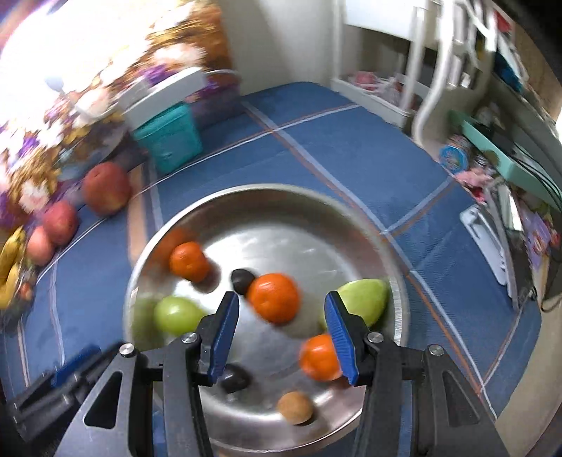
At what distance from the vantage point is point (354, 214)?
0.579 ft

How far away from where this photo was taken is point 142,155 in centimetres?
28.9

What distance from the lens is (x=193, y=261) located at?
17.3 centimetres

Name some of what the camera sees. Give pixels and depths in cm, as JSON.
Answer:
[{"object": "steel bowl", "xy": [399, 299], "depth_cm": 13.9}]

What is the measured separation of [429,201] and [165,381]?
29.5cm

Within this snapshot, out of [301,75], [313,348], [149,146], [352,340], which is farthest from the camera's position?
[301,75]

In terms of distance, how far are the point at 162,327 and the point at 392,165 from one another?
31.7 cm

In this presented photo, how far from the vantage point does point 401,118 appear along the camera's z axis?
322mm

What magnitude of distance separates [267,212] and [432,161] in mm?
270

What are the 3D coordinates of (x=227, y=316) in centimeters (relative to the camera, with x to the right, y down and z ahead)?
(-2.7, 3.9, 10.4)

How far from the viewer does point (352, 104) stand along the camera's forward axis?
337 mm

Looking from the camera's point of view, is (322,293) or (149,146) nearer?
(322,293)

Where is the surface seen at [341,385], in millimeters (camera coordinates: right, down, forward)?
(48, 113, 137)

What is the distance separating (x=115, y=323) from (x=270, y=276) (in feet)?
0.595

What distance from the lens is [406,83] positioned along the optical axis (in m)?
0.261

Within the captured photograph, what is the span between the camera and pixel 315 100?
13.62 inches

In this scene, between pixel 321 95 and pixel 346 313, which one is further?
pixel 321 95

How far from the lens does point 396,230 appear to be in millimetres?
202
